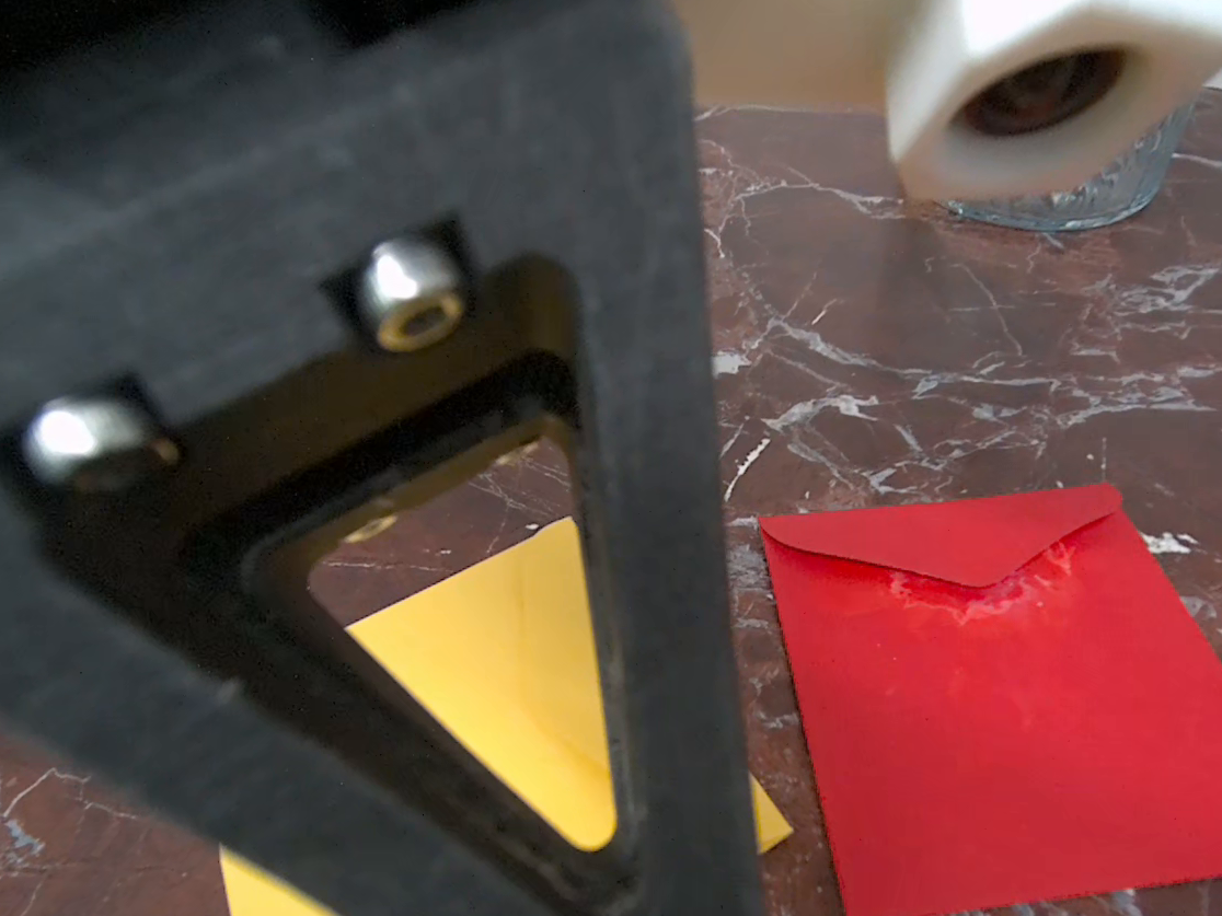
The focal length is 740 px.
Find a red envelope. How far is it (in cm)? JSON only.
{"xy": [1037, 742], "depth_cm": 17.6}
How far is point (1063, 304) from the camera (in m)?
0.302
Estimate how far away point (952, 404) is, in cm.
26.4
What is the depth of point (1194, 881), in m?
0.158
